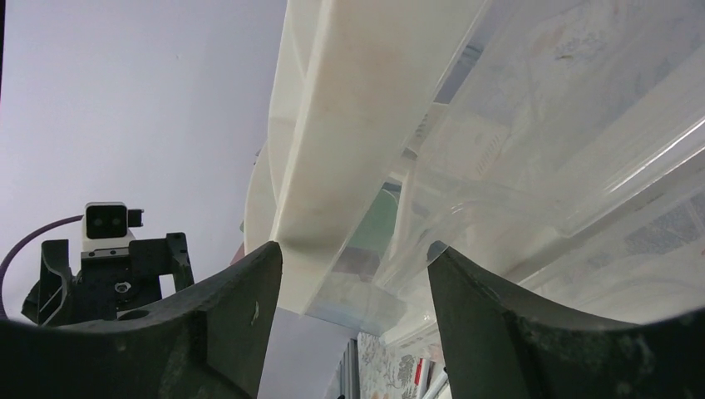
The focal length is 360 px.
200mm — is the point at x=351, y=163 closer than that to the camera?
yes
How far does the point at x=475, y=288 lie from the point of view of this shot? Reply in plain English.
Roughly 92mm from the viewpoint.
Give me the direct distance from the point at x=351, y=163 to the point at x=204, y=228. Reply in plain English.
Approximately 804mm.
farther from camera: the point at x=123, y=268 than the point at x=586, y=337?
yes
